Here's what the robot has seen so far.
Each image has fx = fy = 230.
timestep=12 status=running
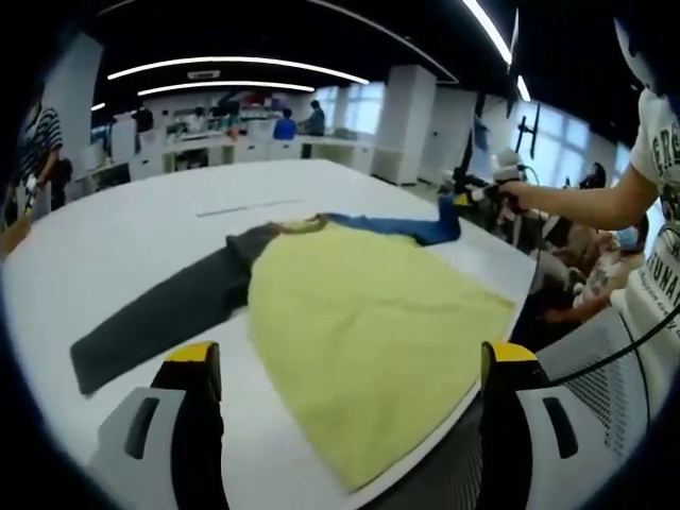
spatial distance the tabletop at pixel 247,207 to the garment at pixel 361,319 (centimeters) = 40.2
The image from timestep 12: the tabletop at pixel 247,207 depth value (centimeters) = 50.2
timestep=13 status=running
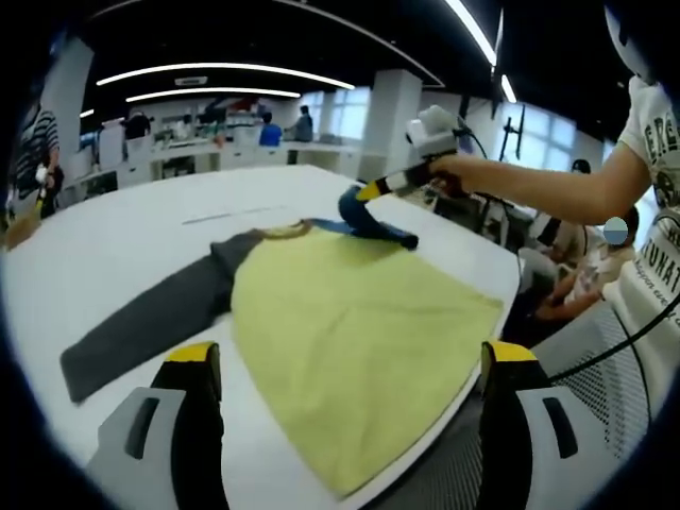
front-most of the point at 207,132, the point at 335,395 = point at 335,395
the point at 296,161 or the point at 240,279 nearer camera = point at 240,279
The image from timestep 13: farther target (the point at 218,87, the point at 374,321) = point at 218,87
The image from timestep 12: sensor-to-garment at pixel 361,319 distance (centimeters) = 26.4
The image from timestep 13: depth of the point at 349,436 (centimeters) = 14.0
